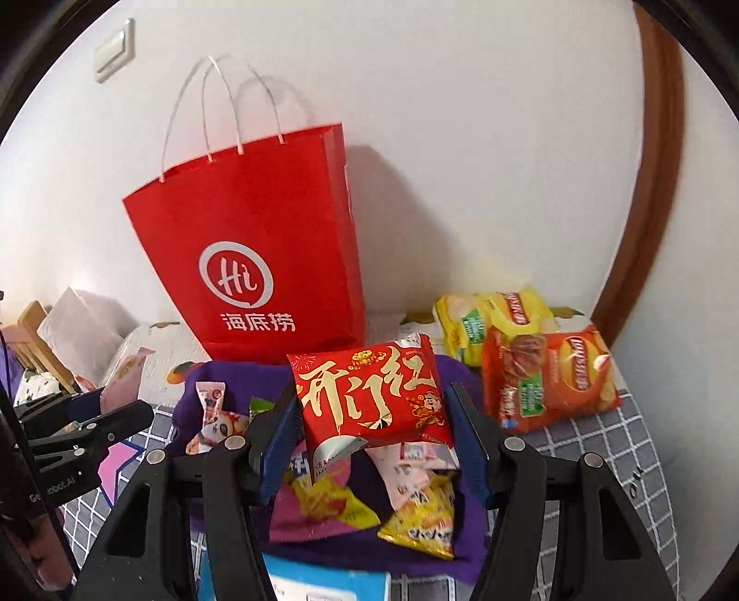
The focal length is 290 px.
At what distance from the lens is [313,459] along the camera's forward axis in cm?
9.0

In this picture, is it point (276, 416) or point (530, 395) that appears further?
point (530, 395)

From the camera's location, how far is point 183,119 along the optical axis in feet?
0.779

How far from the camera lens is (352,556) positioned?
0.188 meters

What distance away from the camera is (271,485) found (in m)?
0.069

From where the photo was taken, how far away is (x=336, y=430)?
0.301 feet

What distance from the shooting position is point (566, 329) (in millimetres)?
377

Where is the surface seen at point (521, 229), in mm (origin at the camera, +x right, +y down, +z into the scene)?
(212, -122, 359)

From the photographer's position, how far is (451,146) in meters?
0.288

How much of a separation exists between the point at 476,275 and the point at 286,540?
419 millimetres

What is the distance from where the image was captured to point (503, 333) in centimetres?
31.7

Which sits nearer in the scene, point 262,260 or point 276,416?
point 276,416

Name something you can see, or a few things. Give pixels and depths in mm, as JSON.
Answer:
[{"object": "yellow chip bag", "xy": [494, 319], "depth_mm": 331}, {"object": "orange chip bag", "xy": [549, 375], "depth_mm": 261}, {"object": "yellow snack bag", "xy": [422, 522], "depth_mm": 185}]

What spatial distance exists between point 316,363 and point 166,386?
39.3cm

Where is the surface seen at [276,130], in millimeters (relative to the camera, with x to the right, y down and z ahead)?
(-115, -217, 269)

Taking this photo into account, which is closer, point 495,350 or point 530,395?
point 530,395

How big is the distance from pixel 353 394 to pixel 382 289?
33.2 cm

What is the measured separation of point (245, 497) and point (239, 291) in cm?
24.9
